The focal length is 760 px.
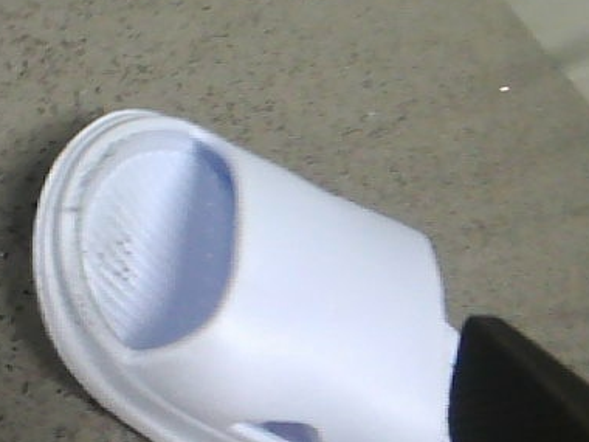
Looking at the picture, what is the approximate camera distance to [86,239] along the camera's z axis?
0.635 feet

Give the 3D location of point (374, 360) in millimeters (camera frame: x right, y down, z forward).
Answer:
(22, 39, 226)

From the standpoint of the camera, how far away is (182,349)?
19.4cm

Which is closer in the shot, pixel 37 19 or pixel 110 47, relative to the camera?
pixel 37 19

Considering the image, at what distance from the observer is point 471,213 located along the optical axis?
439mm

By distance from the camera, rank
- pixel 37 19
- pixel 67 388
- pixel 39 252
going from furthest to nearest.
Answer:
1. pixel 37 19
2. pixel 67 388
3. pixel 39 252

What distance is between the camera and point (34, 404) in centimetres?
19.9

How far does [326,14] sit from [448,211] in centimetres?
12.3

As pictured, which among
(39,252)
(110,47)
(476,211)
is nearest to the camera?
(39,252)

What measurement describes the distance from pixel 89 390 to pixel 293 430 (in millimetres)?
61

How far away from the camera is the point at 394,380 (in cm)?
22.7

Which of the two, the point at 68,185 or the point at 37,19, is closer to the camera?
the point at 68,185

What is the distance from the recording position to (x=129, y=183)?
21.7 cm

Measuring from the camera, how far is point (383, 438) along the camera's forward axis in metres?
0.223

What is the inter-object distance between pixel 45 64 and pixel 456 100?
0.300 m

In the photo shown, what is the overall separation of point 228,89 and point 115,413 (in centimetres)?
14.1

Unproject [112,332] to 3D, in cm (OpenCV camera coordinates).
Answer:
(-4.5, 2.8, 19.0)

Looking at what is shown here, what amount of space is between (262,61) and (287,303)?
0.467 feet

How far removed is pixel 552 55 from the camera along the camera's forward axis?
66.1 cm

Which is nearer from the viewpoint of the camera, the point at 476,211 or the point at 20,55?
the point at 20,55

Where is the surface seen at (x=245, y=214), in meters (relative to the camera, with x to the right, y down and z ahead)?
(-0.014, -0.002, 0.219)

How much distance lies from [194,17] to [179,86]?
0.119ft

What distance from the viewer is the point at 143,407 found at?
20.4 cm
